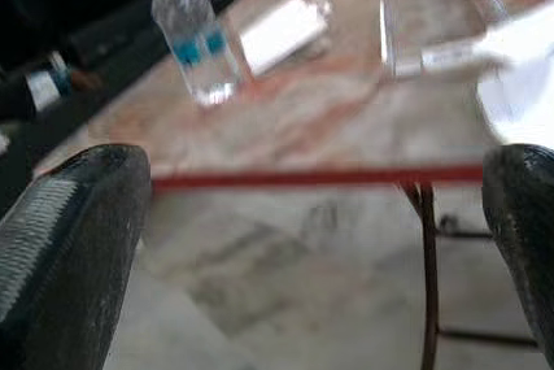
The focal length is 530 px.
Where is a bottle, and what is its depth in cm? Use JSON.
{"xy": [180, 8], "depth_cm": 46.3}
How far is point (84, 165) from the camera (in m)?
0.08
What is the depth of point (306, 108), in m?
0.44
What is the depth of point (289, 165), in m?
0.36
